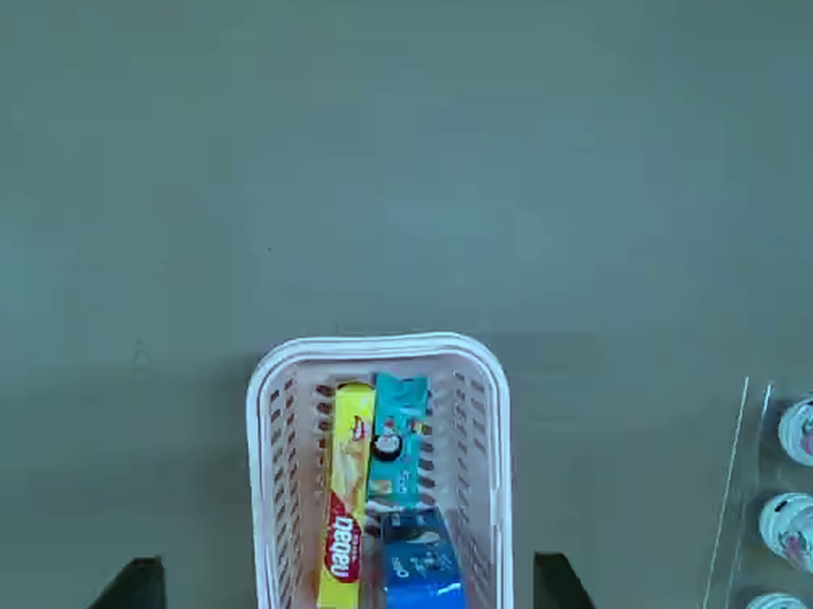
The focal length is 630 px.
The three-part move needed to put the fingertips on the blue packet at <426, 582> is 3.5 cm to the right, 16.2 cm down and 29.5 cm forward.
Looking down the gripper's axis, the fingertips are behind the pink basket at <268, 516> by 31.8 cm.
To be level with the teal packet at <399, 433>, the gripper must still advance 42.9 cm.
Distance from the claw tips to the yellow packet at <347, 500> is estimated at 38.6 cm.
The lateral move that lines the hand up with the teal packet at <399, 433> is 1.6 cm to the right.
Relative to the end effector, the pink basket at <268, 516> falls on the left.
